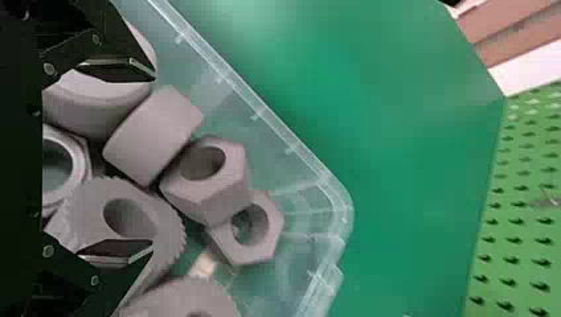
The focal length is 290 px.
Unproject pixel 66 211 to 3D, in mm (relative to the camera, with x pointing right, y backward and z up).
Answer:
(-158, -208, -38)

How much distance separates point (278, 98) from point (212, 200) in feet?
0.846

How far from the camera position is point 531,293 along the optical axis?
52.9 cm

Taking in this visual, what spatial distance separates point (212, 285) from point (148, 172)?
0.386 ft

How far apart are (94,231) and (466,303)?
701 millimetres

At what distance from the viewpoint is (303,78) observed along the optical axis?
51.9cm

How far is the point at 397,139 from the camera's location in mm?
614

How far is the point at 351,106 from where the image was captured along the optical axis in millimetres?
565

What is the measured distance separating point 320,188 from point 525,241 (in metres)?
0.575

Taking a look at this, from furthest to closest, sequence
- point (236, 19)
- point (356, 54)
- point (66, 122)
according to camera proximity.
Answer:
point (356, 54) → point (236, 19) → point (66, 122)

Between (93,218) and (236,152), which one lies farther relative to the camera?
(236,152)

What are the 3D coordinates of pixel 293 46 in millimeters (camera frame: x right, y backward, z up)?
(21, -525, 211)

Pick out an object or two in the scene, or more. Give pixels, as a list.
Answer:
- clear bin [289,145]

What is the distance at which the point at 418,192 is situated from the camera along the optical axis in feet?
1.997

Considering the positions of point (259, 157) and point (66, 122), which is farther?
point (259, 157)

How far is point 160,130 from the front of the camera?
25.3 cm

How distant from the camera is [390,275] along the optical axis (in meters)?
0.515

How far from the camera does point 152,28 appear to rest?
26.3 cm
